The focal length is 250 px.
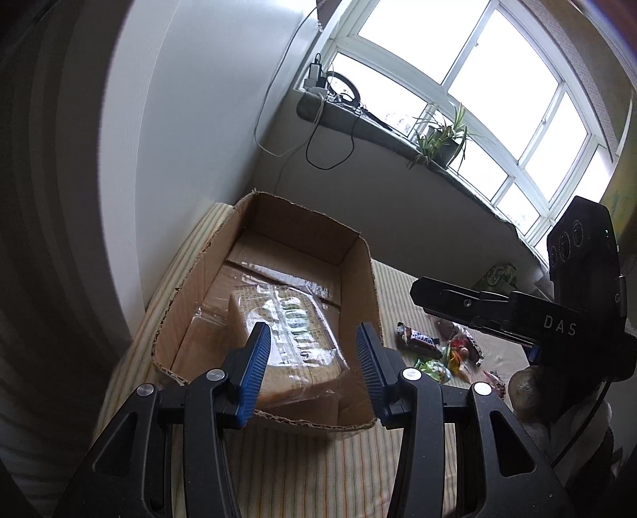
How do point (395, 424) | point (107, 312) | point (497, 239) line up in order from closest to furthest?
point (395, 424) < point (107, 312) < point (497, 239)

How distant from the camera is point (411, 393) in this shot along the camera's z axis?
0.226ft

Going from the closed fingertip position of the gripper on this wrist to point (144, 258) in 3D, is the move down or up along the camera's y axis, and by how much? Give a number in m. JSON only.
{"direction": "up", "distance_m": 0.040}

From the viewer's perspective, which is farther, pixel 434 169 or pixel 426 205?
pixel 426 205

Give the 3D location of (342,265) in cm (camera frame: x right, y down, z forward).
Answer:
(4.2, 0.0, 35.9)

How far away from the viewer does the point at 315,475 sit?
148 mm

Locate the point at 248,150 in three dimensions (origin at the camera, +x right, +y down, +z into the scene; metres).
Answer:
(-0.138, -0.240, 0.463)

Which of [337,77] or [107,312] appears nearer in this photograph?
[107,312]

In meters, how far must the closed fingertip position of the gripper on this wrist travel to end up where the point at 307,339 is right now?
0.080

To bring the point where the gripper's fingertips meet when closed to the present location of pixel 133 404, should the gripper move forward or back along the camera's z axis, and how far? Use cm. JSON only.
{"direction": "back", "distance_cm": 7.7}

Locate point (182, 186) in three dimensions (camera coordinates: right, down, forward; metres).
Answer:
(-0.131, -0.078, 0.211)

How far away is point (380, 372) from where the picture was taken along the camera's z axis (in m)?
0.081

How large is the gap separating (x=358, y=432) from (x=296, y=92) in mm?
738

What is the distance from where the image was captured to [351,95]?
1047mm

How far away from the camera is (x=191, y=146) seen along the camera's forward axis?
0.188 meters

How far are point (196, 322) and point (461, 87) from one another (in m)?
1.773

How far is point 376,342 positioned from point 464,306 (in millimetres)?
62

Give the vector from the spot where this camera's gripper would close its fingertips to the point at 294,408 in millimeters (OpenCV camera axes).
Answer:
(-17, 89, 56)

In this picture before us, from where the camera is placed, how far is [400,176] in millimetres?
707

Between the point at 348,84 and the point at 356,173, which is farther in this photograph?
the point at 348,84

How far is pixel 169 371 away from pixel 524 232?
8.424 feet

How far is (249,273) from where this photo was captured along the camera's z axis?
279 mm

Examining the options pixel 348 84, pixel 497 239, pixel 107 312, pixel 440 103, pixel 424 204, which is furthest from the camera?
pixel 440 103

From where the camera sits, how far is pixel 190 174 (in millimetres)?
215

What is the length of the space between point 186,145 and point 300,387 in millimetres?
220

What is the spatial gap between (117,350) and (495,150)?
79.22 inches

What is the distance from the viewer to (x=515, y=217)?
1555 millimetres
